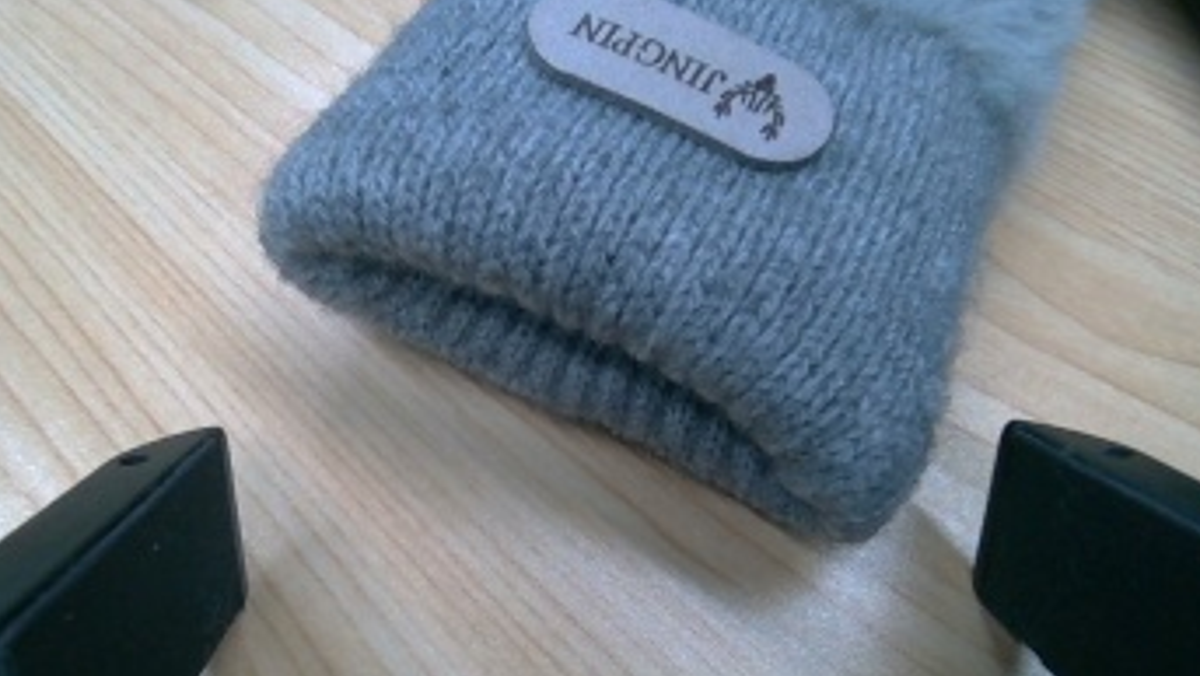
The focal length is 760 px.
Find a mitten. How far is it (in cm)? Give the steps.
Position in the image: (704, 295)
Endpoints: (383, 56), (973, 264)
Size in pixels = sqrt((973 - 383)^2 + (264 - 56)^2) = 626 px
True size: about 7.2 cm
Depth = focal length * true size / size in pixels = 760 * 7.2 / 626 = 8.7 cm
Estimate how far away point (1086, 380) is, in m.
0.110
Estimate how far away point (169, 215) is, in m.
0.123
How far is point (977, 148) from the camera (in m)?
0.097
